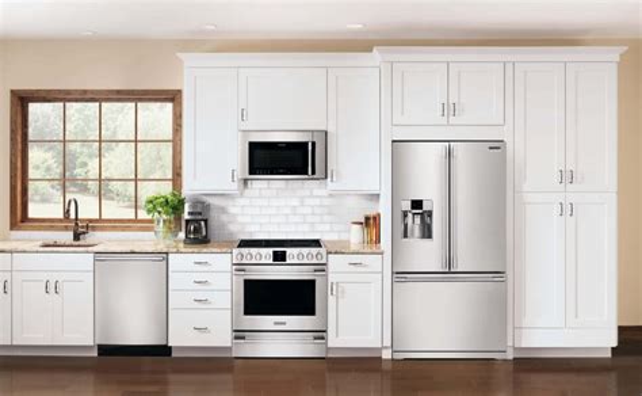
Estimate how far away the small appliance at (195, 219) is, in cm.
591.0
